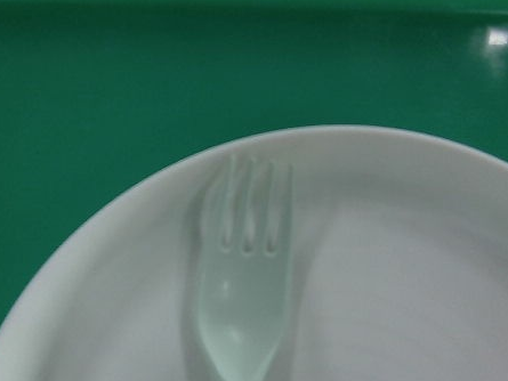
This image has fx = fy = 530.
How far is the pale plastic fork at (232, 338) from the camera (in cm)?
14.4
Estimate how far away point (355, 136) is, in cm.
13.1
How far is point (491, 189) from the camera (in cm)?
13.6
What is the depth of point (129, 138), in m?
0.148
